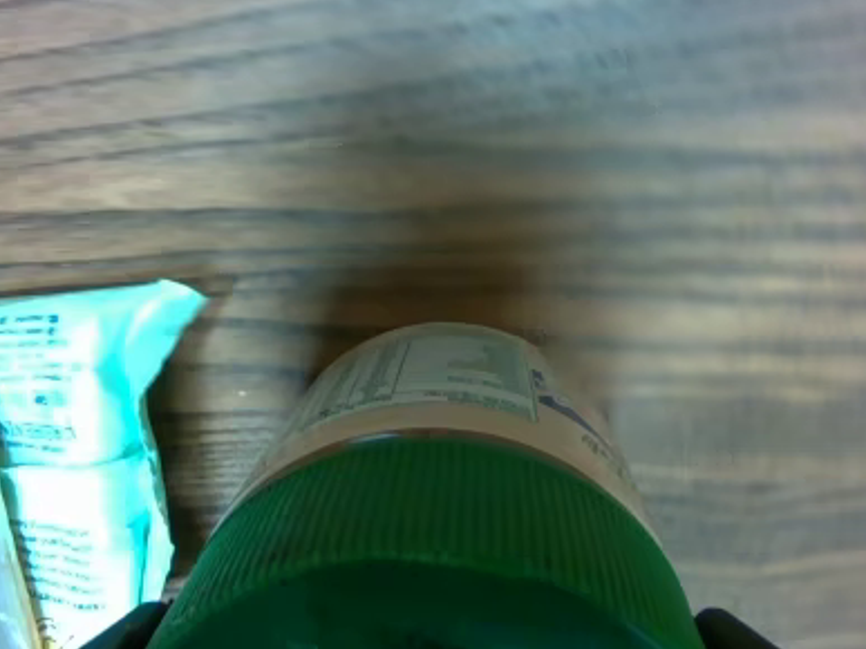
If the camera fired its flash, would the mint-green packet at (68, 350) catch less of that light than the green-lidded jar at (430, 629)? Yes.
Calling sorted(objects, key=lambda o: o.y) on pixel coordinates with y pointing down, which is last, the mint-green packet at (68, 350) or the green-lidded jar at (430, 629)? The green-lidded jar.
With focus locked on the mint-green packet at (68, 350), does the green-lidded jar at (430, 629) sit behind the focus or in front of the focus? In front of the focus.
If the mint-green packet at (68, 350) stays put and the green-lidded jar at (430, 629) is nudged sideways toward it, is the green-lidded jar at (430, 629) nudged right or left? Left.
